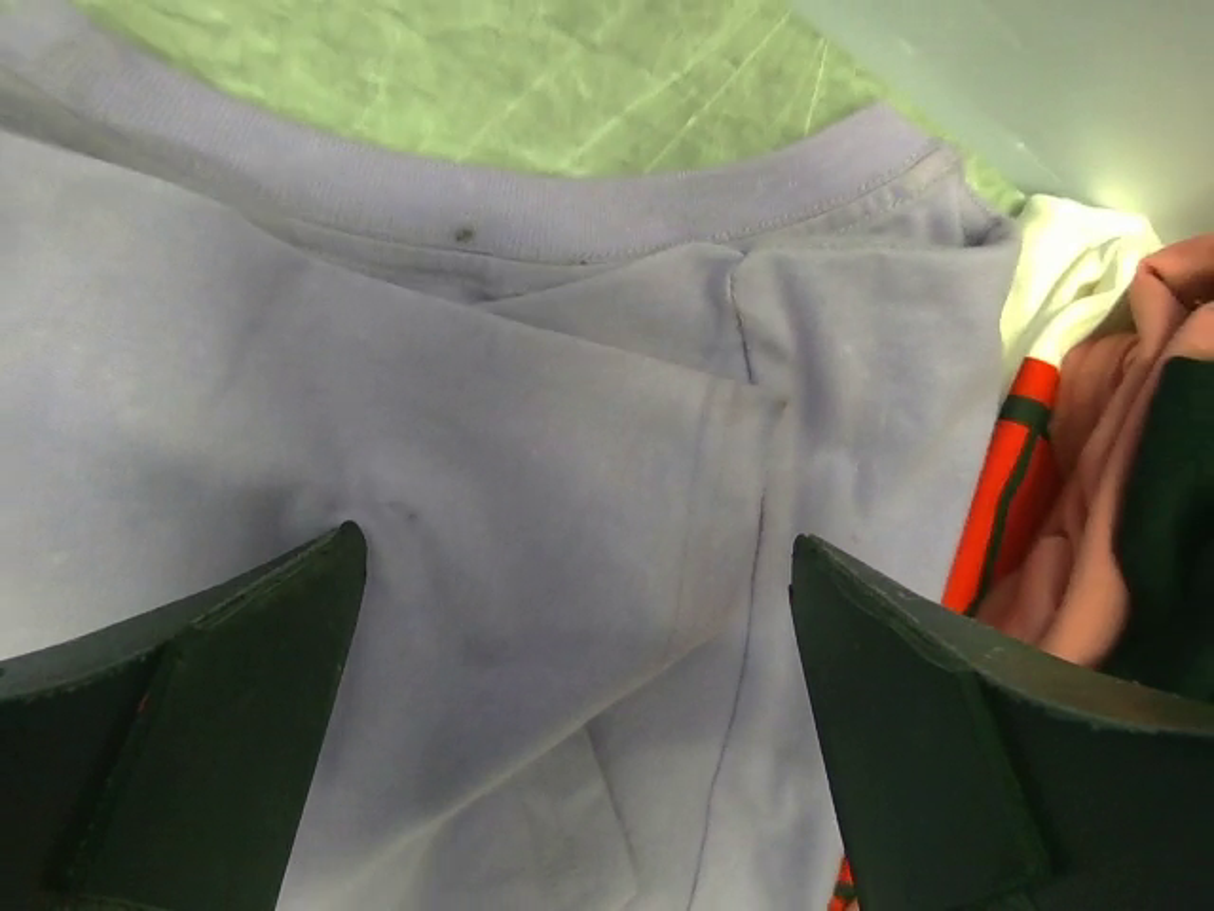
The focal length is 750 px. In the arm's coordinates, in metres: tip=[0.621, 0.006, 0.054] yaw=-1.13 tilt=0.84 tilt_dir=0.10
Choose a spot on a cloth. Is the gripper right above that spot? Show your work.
Cloth: pixel (579, 399)
Going straight down, the gripper lands at: (557, 536)
Gap right in the picture ≈ 0.006 m
Gap up in the picture ≈ 0.029 m
Picture right, in the arm's axes = (cos(yaw), sin(yaw)) = (cos(-1.13), sin(-1.13)) = (0.427, -0.904)
Picture up, in the arm's axes = (-sin(yaw), cos(yaw)) = (0.904, 0.427)
Move = gap right · picture right + gap up · picture up = 0.006 · (0.427, -0.904) + 0.029 · (0.904, 0.427) = (0.029, 0.007) m
New position = tip + move = (0.621, 0.006) + (0.029, 0.007) = (0.650, 0.013) m
Distance to move = √(0.029² + 0.007²) = 0.030 m
Lined up (within 0.02 m)? 0.030 ≥ 0.02, so no
